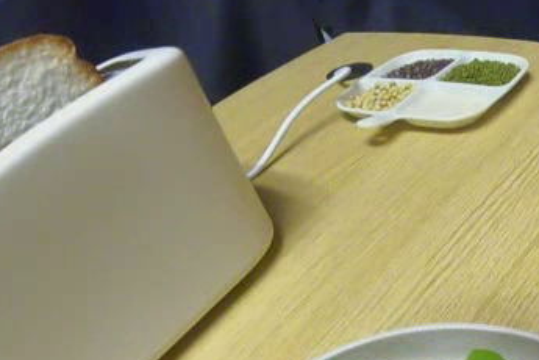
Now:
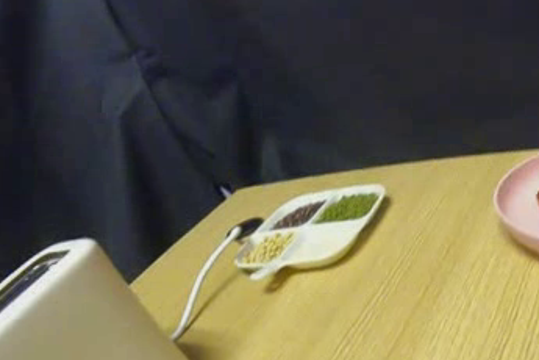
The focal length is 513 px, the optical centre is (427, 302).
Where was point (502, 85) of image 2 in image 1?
out of view
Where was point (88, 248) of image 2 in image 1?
[169, 57]
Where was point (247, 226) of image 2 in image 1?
[355, 68]
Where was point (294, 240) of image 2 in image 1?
[413, 93]
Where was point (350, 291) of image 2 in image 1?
[476, 167]
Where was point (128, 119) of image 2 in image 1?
out of view
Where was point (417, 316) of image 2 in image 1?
out of view
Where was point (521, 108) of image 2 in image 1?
out of view
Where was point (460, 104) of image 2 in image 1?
out of view
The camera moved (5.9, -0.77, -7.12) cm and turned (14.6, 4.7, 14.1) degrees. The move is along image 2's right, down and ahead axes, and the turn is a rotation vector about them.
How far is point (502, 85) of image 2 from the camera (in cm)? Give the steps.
Match in image 1: out of view, so can't triangulate
Depth ~ 61.9 cm
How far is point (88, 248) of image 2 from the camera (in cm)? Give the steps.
Match in image 1: (169, 57)
Lens distortion: too large to triangulate
Depth ~ 28.1 cm
